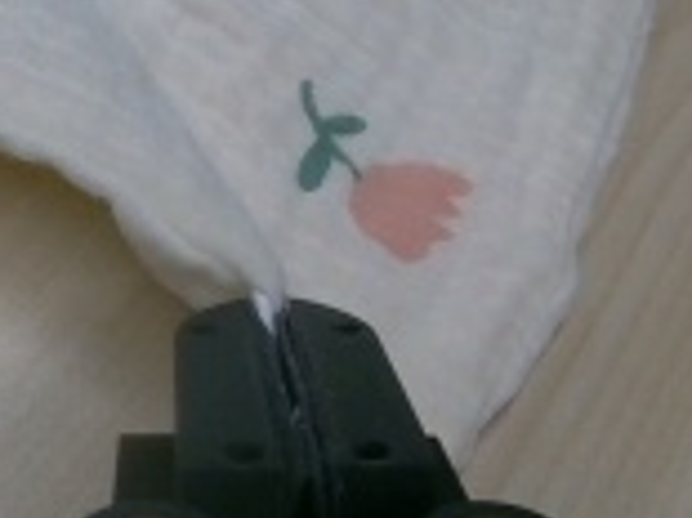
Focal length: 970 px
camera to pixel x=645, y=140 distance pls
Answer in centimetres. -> 16.2 centimetres
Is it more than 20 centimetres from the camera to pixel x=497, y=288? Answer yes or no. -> No
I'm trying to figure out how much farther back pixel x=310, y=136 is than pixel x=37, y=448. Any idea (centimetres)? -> 2.4 centimetres
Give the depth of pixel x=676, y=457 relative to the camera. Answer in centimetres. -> 13.5 centimetres
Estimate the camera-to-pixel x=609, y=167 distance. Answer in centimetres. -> 15.2 centimetres
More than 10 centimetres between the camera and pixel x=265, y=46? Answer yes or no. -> Yes
